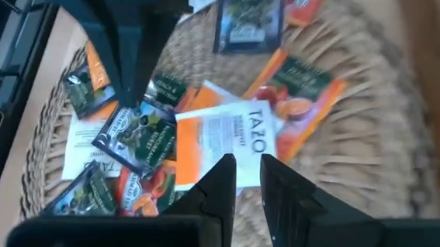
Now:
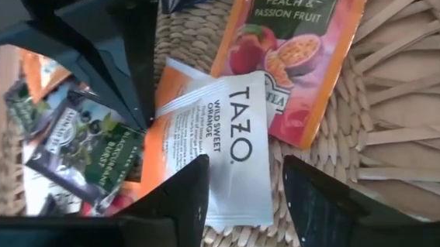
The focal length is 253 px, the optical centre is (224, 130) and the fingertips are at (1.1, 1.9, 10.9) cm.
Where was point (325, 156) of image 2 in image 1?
[303, 165]
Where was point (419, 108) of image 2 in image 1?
[357, 147]
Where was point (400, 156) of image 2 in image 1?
[344, 171]
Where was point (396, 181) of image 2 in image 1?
[340, 184]
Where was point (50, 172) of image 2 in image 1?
[108, 149]
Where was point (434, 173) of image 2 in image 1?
[360, 182]
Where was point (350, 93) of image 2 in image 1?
[323, 132]
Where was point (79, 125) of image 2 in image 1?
[132, 117]
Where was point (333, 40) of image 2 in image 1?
[318, 107]
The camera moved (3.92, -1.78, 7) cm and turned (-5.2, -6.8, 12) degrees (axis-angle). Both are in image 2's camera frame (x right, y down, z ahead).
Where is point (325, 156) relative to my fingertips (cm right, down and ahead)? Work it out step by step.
In image 1: (303, 165)
Lens distortion: small
Corrected for the turn = (303, 165) rotated by (5.2, 6.8, -12) degrees = (340, 122)
Parallax in y = 122 - 156 = -34 px
Pixels from centre = 122 - 130 = -8 px
Depth = (focal length * move down - pixels from centre * move ahead) / parallax = (253 * (-1.78) - (-8) * 7) / (-34) = (-450.34 - (-56)) / (-34) = -394.34 / (-34) = 11.6 cm
Right of the camera = (x - centre x) * depth / focal length = (325 - 224) * 11.6 / 253 = 4.6 cm
Down from the camera = (y - centre y) * depth / focal length = (156 - 130) * 11.6 / 253 = 1.2 cm
Offset = (right, down, depth) - fingertips = (4.6, 1.2, 11.6) - (1.1, 1.9, 10.9) = (3.5, -0.7, 0.7) cm
Would the fingertips close on that exact spot? maybe
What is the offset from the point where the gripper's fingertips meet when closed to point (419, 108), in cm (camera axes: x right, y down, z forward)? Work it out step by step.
In image 1: (357, 147)
Lens distortion: small
Corrected for the turn = (357, 147) rotated by (5.2, 6.8, -12) degrees = (397, 91)
Parallax in x = 397 - 419 = -22 px
Pixels from centre = 397 - 224 = 173 px
Depth = (focal length * move right - pixels from centre * move ahead) / parallax = (253 * 3.92 - 173 * 7) / (-22) = (991.76 - 1211) / (-22) = -219.24 / (-22) = 10.0 cm
Right of the camera: about 7.9 cm
Down from the camera: about -0.9 cm
Offset = (right, down, depth) - fingertips = (7.9, -0.9, 10.0) - (1.1, 1.9, 10.9) = (6.8, -2.8, -0.9) cm
Would the fingertips close on that exact spot? no
